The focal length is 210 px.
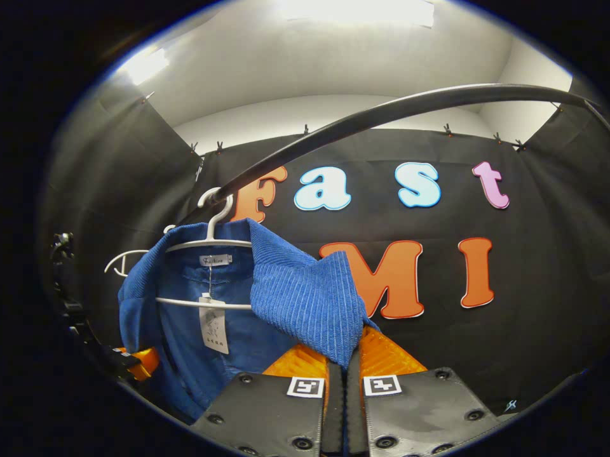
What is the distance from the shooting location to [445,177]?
729 mm

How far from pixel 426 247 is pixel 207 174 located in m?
1.26

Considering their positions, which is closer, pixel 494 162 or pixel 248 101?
pixel 494 162

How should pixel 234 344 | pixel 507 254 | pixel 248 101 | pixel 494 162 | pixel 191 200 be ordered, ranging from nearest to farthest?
pixel 234 344
pixel 507 254
pixel 494 162
pixel 191 200
pixel 248 101

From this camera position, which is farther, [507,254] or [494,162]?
[494,162]

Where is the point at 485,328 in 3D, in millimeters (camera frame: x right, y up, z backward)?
(606, -404, -413)

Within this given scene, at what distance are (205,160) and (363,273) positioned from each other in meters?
1.27

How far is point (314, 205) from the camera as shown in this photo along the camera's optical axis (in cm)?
83.4

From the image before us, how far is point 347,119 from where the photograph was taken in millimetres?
151

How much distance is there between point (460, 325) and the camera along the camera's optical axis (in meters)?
0.46

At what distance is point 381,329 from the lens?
21.72 inches

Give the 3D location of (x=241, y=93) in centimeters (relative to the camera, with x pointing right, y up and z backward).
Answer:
(-78.7, 166.0, -169.6)

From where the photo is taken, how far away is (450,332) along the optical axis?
0.46 meters

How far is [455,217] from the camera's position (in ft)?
2.08

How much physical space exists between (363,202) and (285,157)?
0.63 m

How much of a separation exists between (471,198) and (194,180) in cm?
153.1

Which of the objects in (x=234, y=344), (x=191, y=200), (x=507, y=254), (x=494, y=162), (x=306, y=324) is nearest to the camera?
(x=306, y=324)

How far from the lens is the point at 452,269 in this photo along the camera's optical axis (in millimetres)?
556

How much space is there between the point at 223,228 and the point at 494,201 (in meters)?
1.00

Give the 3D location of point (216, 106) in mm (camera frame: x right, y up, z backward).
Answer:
(-1144, 1634, -1857)

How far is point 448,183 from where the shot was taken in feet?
2.33

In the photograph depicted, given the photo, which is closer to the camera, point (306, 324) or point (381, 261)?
point (306, 324)

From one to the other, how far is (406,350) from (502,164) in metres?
1.16
